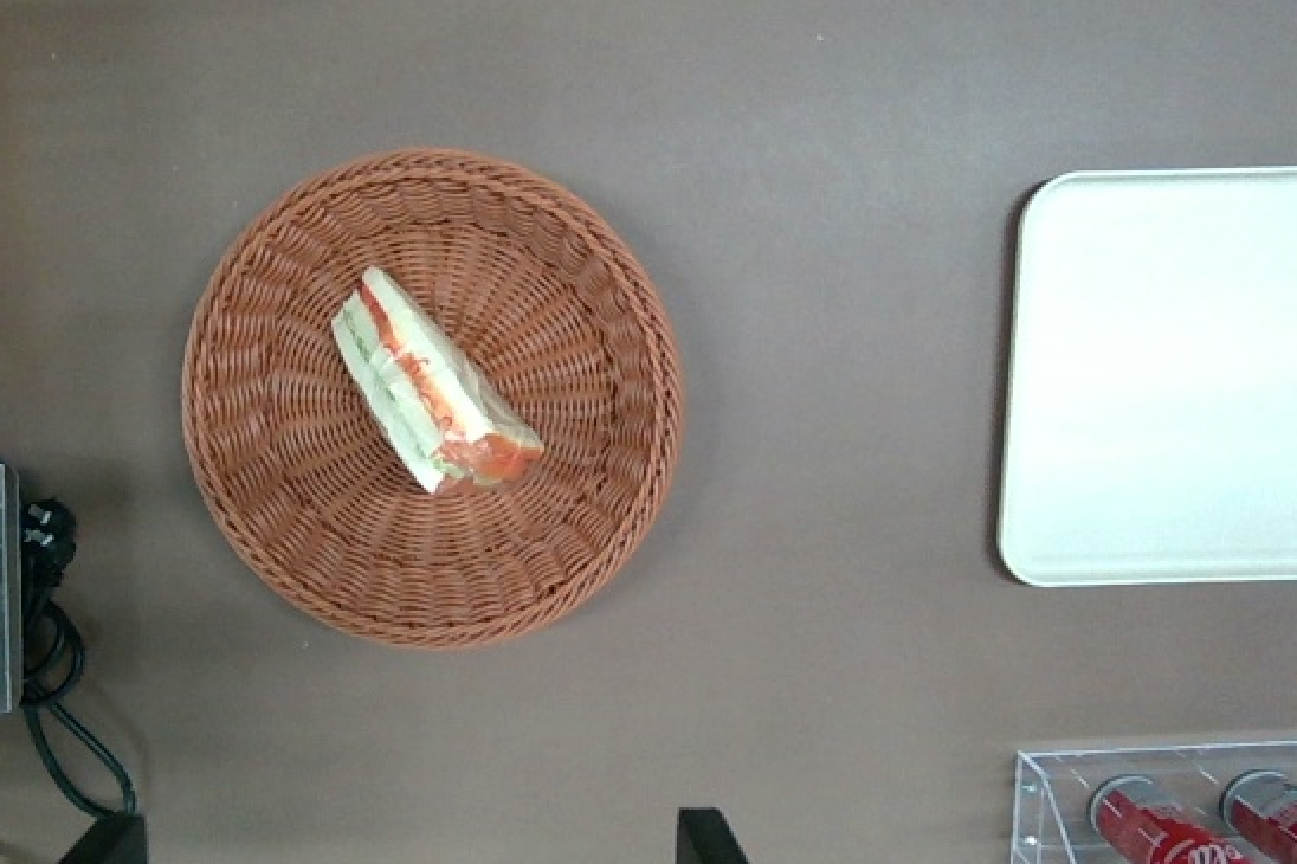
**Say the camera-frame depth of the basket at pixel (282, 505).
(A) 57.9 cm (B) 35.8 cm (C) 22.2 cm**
(A) 57.9 cm

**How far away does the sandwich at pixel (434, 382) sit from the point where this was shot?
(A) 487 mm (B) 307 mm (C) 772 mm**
(A) 487 mm

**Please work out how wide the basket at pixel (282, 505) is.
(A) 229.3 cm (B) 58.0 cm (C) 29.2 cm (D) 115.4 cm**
(C) 29.2 cm

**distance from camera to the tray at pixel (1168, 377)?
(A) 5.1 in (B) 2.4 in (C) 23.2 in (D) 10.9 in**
(C) 23.2 in

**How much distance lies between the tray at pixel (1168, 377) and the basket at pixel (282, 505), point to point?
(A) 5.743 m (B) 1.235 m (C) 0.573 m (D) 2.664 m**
(C) 0.573 m

